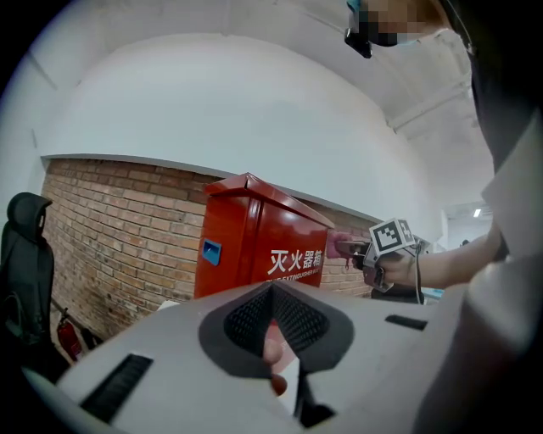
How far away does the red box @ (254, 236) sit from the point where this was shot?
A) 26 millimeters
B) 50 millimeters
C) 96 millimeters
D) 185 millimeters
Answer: D
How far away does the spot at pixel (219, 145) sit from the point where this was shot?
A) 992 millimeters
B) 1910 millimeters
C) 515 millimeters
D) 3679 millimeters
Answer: C
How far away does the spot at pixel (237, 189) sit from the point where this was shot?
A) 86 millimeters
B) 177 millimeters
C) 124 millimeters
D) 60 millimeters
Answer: B
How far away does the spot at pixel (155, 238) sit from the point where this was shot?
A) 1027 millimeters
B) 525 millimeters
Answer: B
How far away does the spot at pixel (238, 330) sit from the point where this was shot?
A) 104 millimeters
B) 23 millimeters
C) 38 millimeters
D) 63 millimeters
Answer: D
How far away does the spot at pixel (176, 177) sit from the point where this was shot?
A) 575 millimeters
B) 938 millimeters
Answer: A
